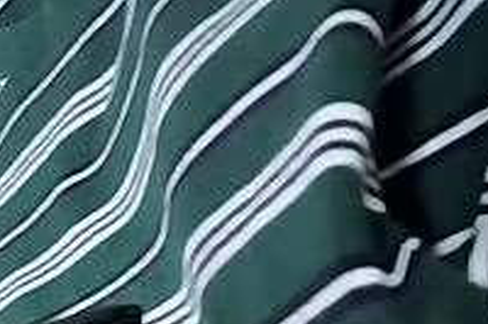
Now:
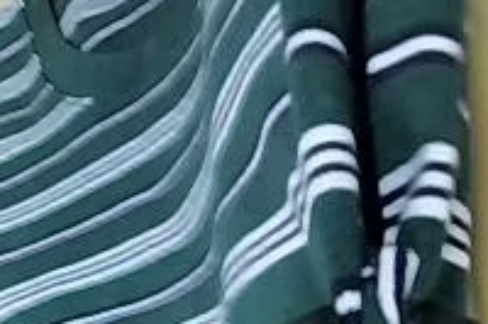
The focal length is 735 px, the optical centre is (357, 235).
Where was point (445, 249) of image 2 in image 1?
moved
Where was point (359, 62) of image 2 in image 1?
moved
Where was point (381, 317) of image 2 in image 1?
moved
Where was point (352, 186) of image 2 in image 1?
moved
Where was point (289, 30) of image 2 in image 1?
moved
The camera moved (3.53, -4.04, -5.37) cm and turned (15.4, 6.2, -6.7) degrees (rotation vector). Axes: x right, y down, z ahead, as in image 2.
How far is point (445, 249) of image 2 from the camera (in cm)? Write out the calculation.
Same point in image 1: it moved, so can't triangulate
Estimated depth ≈ 10.6 cm
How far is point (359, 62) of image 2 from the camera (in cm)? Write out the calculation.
Same point in image 1: it moved, so can't triangulate
Estimated depth ≈ 12.1 cm
